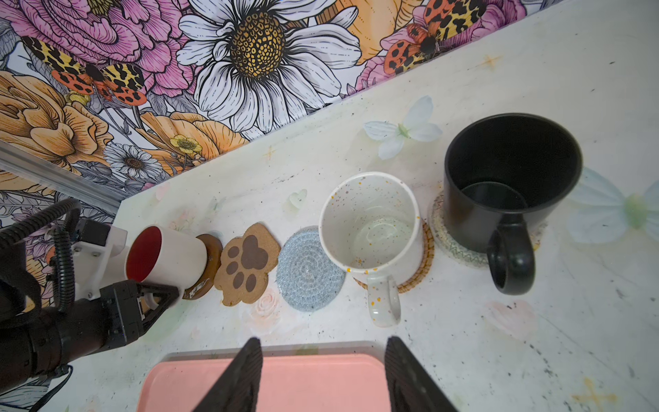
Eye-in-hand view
does the gripper's pointing line pass within 4.6 cm of the speckled cup at (371, 228)
(Y/N)
N
Give me the fingertip distance to the black cup at (510, 179).
24.6 cm
I need the approach-axis distance from the fingertips to the speckled cup at (371, 228).
19.0 cm
What's the fingertip-to-target distance if the target is the pale woven coaster at (460, 250)?
21.3 cm
Is the gripper going to be short of the brown disc coaster at (210, 260) even after moving 60 cm in the direction it points? (Y/N)
N
Quick one: lateral offset from the jaws to the brown disc coaster at (210, 260)?
18.8 cm to the left
